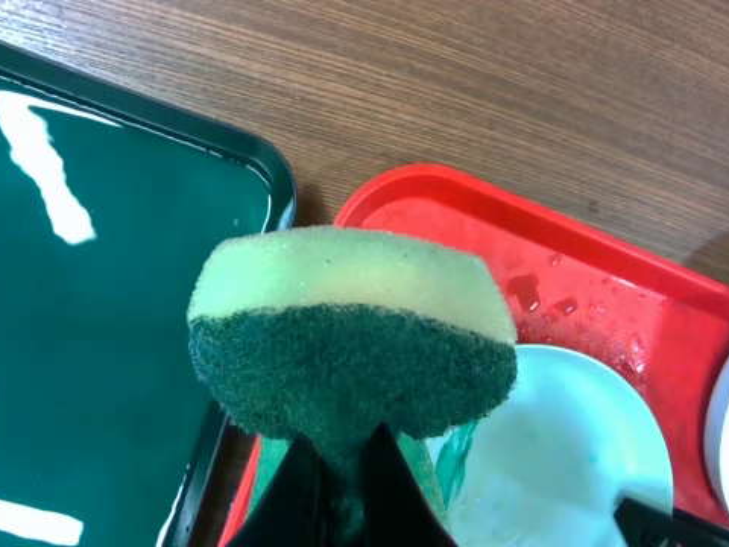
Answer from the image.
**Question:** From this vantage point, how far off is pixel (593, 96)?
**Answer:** It's about 10.6 inches away.

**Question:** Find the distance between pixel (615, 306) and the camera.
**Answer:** 10.9 inches.

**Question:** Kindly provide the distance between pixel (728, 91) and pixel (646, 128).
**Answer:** I get 2.3 inches.

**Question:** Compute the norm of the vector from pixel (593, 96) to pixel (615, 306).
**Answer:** It comes to 4.5 inches.

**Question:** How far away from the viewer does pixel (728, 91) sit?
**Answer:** I'd say 11.4 inches.

